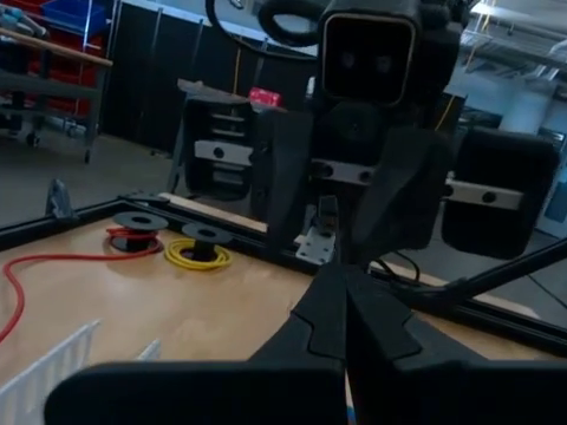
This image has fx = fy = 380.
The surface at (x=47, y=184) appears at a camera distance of 284.3 centimeters.
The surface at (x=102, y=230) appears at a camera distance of 52.6 centimeters.
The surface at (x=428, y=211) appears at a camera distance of 17.7 centimeters.
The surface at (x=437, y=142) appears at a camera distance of 16.8 centimeters.
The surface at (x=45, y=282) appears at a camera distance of 38.1 centimeters.
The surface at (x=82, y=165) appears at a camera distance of 351.3 centimeters.
